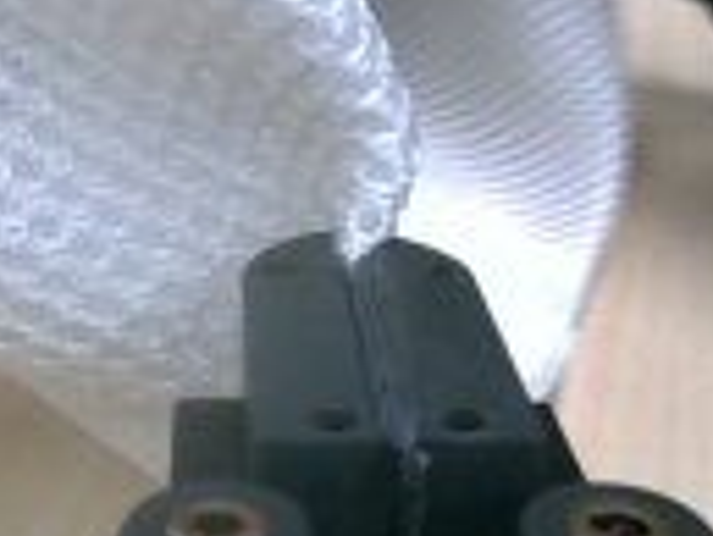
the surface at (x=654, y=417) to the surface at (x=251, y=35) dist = 5.6 inches
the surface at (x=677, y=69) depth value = 14.4 inches
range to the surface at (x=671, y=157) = 12.7 inches
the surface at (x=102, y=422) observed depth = 6.4 inches
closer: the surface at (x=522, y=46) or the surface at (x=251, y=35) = the surface at (x=251, y=35)
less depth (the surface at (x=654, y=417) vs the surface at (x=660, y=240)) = the surface at (x=654, y=417)
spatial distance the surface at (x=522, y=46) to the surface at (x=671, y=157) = 4.2 inches
